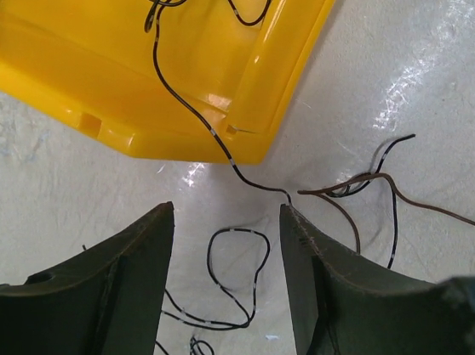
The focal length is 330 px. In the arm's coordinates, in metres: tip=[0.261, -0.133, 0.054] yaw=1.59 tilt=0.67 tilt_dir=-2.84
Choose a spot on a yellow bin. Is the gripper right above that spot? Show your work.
Yellow bin: at (68, 53)
Going straight down, the gripper lands at: (242, 187)
Error right in the image ≈ -0.076 m
Error up in the image ≈ 0.069 m
Image right, in the arm's axes = (cos(yaw), sin(yaw)) = (cos(1.59), sin(1.59)) = (-0.019, 1.000)
Image up, in the arm's axes = (-sin(yaw), cos(yaw)) = (-1.000, -0.019)
Move = error right · image right + error up · image up = -0.076 · (-0.019, 1.000) + 0.069 · (-1.000, -0.019) = (-0.068, -0.077) m
Target = tip + move = (0.261, -0.133) + (-0.068, -0.077) = (0.193, -0.210) m
Distance to move = √((-0.068)² + (-0.077)²) = 0.103 m
Lined up (within 0.02 m)? 0.103 ≥ 0.02, so no
